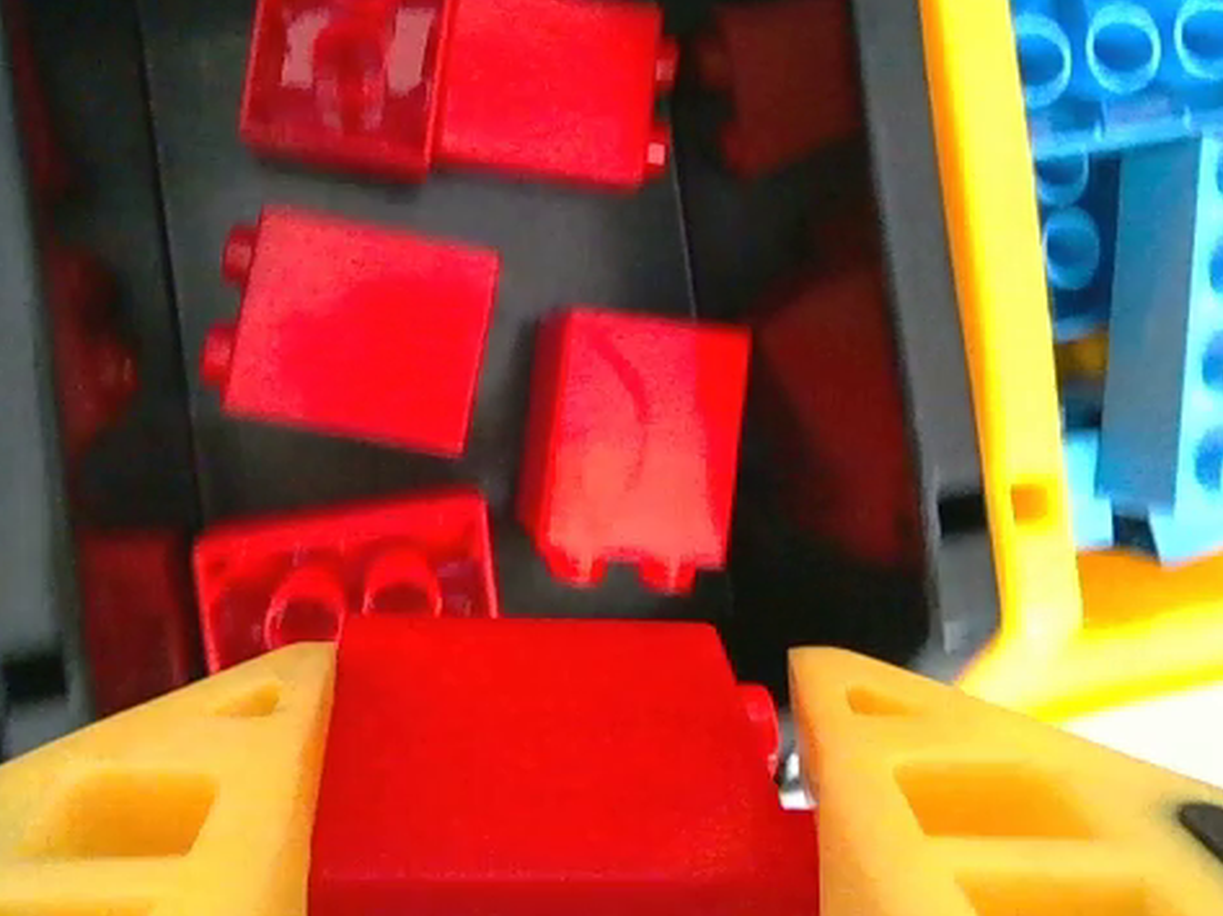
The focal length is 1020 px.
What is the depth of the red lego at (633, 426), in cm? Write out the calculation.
Physical size ≈ 4.0 cm
Edge pixels: (618, 560), (647, 316)
Size in pixels = √((647 − 618)² + (560 − 316)²) = 246 px
Distance = focal length × physical size ÷ size in pixels = 1020 × 4.0 ÷ 246 = 16.6 cm
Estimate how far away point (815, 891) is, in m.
0.074
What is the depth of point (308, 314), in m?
0.159
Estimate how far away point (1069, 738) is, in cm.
7.2
